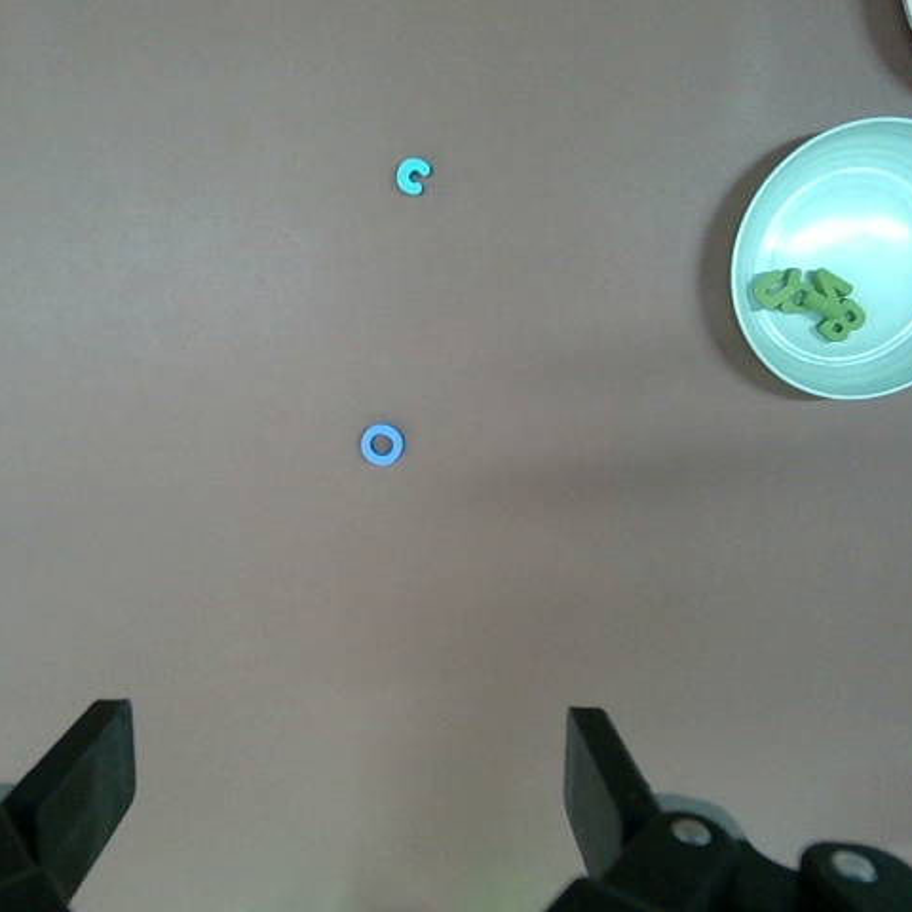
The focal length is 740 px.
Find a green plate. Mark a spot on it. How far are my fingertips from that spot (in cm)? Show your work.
Where the fingertips would meet: pixel (351, 742), depth ≈ 16.4 cm
Green plate: pixel (888, 204), depth ≈ 54.0 cm
Forward = object depth − fingertip depth = 54.0 − 16.4 = 37.6 cm
Right of the fingertips ≈ 37.3 cm
Down from the fingertips ≈ -25.5 cm
Distance = √(forward² + right² + down²) = √(37.6² + 37.3² + (-25.5)²) = 58.8 cm
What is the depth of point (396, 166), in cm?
54.2
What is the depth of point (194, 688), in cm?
63.5
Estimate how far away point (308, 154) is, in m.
0.541
